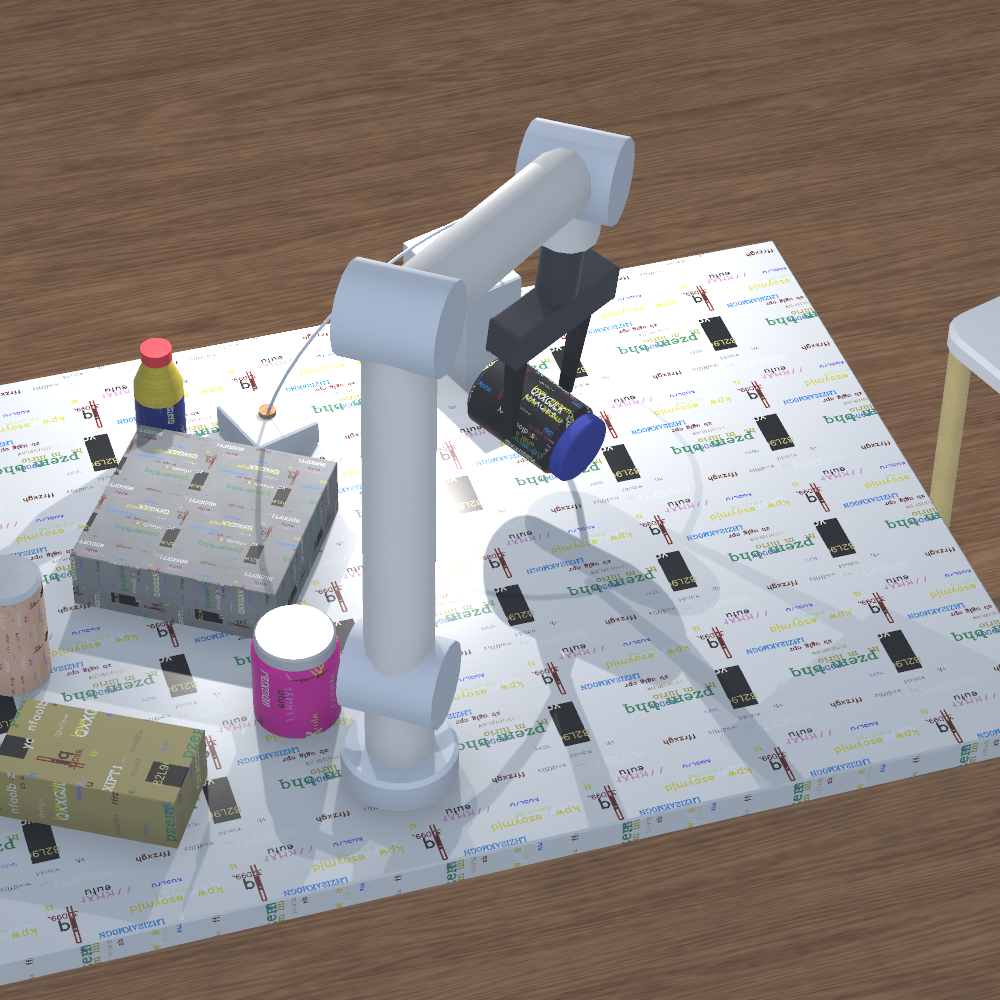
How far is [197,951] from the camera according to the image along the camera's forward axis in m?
3.730

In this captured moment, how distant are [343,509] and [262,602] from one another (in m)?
0.201

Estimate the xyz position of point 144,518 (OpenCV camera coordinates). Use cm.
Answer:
(-33.1, 1.7, 312.8)

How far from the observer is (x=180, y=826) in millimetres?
2903

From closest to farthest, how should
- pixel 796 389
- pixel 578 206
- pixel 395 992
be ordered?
1. pixel 578 206
2. pixel 796 389
3. pixel 395 992

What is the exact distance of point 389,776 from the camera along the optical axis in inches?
115.21

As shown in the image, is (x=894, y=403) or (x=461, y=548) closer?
(x=461, y=548)

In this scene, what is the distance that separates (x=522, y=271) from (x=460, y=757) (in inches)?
68.48

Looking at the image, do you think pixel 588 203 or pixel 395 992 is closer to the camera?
pixel 588 203

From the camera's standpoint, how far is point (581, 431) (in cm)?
313.2

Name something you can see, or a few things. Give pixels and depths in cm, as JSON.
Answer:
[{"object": "bottle", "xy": [159, 388], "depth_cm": 320.3}, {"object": "box", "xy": [101, 772], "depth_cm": 289.3}]

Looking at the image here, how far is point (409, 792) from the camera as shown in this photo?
2923 millimetres

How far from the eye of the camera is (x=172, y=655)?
3.083 meters

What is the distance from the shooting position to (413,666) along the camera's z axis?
9.366ft

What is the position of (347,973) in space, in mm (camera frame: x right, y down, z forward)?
(-169, 523, 3709)

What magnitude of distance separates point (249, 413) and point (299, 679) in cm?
42.7

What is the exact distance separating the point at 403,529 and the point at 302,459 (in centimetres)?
46.2

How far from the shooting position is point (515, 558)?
3186mm
